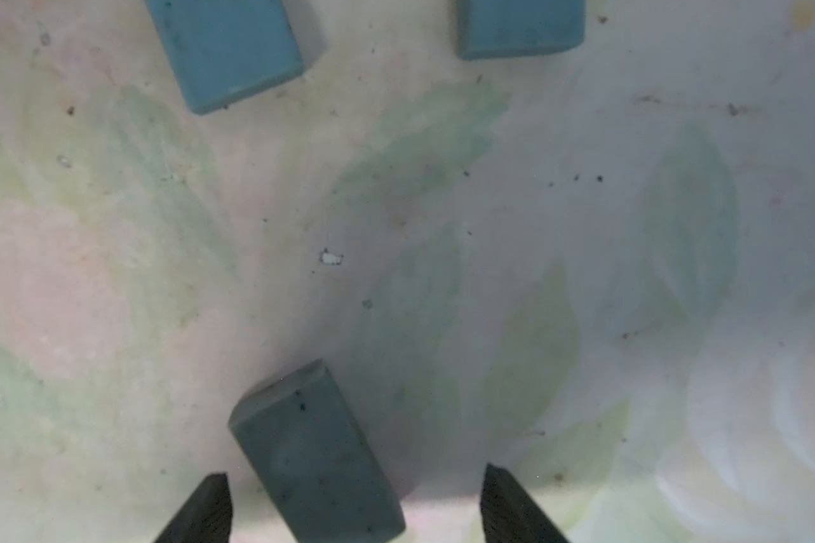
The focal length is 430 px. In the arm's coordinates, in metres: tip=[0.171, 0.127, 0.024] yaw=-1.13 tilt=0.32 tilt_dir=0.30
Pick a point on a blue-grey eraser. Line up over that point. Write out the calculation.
Blue-grey eraser: at (314, 467)
Going straight down, the gripper lands at: (346, 477)
Error right in the image ≈ -0.008 m
Error up in the image ≈ 0.003 m
Image right, in the arm's axes = (cos(yaw), sin(yaw)) = (cos(-1.13), sin(-1.13)) = (0.427, -0.904)
Image up, in the arm's axes = (-sin(yaw), cos(yaw)) = (0.904, 0.427)
Move = error right × image right + error up × image up = -0.008 × (0.427, -0.904) + 0.003 × (0.904, 0.427) = (-0.001, 0.009) m
Target = tip + move = (0.171, 0.127) + (-0.001, 0.009) = (0.170, 0.136) m
Distance to move = √((-0.001)² + 0.009²) = 0.009 m
Lined up before moving (within 0.02 m)? 0.009 < 0.02, so yes
